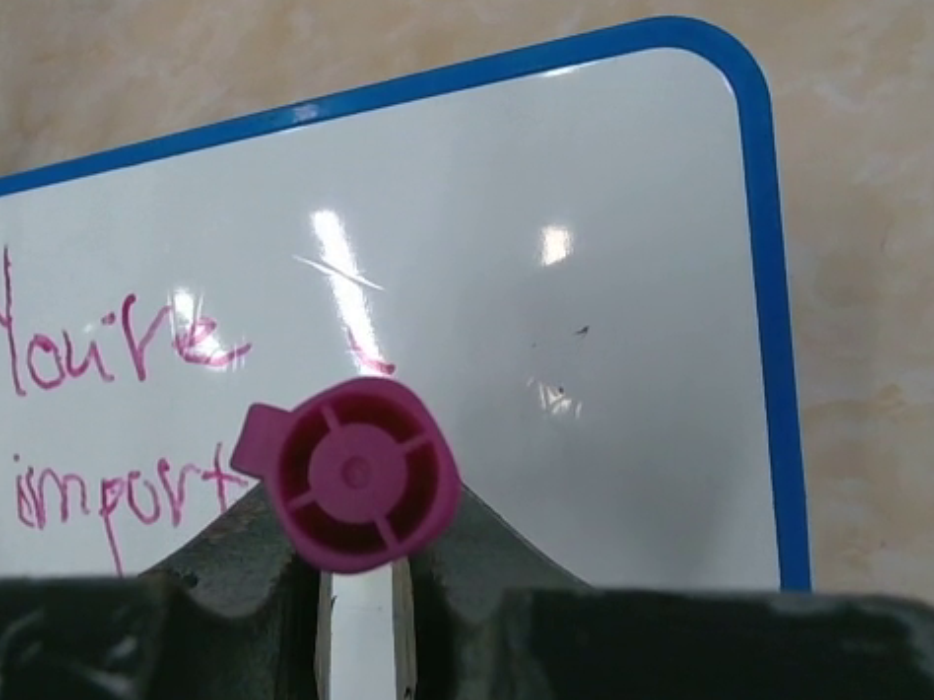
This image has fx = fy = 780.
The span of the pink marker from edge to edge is 17 millimeters.
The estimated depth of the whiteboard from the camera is 174 millimeters.
